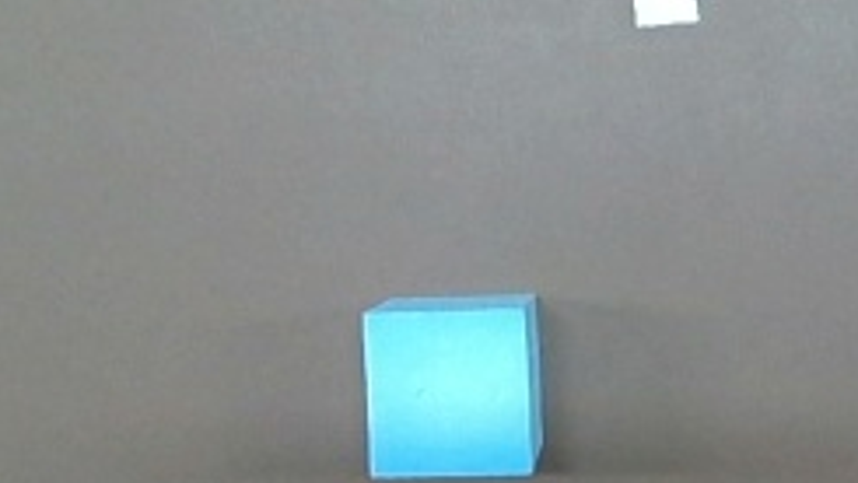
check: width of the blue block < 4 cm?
no
